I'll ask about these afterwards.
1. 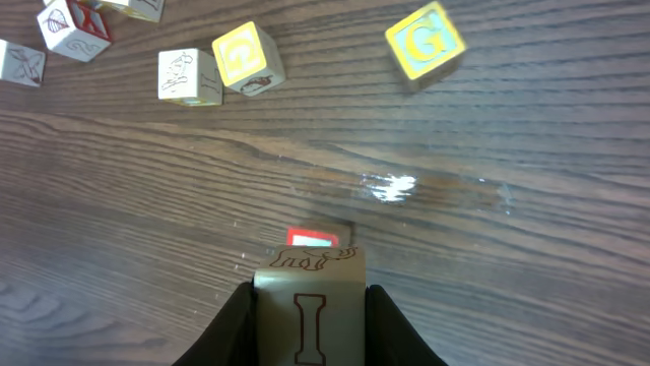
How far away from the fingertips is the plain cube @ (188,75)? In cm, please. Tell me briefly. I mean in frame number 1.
Something like 17.2cm.

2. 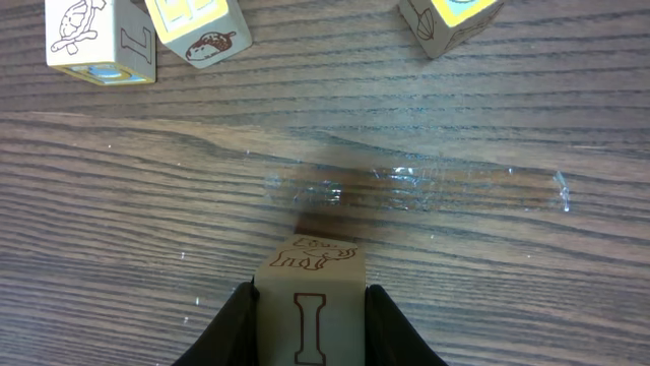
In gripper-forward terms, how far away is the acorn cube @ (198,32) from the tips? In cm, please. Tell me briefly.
6.9cm in the pointing direction.

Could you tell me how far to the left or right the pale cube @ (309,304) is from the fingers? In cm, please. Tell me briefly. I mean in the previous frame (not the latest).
That's 0.3cm to the left.

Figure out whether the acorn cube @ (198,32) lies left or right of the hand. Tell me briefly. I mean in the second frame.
Left, no doubt.

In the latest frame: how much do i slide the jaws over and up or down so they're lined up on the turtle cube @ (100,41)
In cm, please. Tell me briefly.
Shift 8.9cm to the left and 6.8cm up.

